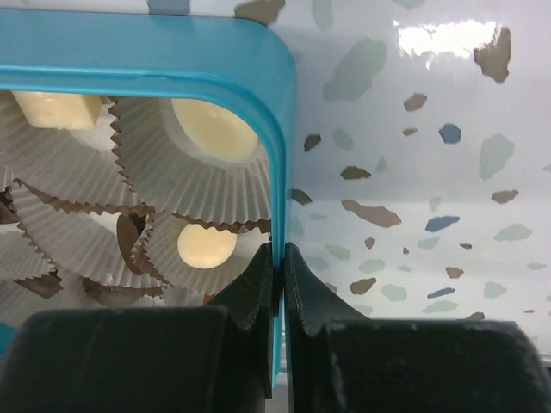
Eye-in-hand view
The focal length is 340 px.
Query: Estimate the distance from the camera to the spot at pixel (213, 249). [millimetres]
Result: About 173 mm.
Query: Check whether the spot at pixel (258, 393) lies at a greater depth than the spot at pixel (44, 111). Reply YES or NO.
Result: NO
Query: distance the spot at pixel (44, 111) and the spot at pixel (441, 278)
[millimetres]
Result: 207 mm or so.
Query: Compare the depth of the spot at pixel (412, 304) and the spot at pixel (198, 286); which is closer to the camera?
Result: the spot at pixel (198, 286)
Query: Measure the straight-line distance from the spot at pixel (412, 304) to the spot at pixel (198, 286). [millimetres]
Result: Looks like 132 mm.
Query: Along the viewing direction, how far away is the spot at pixel (441, 278)? [millimetres]
Result: It's roughly 192 mm from the lens.
Query: If I'm looking through this camera, how far away is the spot at pixel (148, 193)? [millimetres]
Result: The camera is 149 mm from the spot at pixel (148, 193).
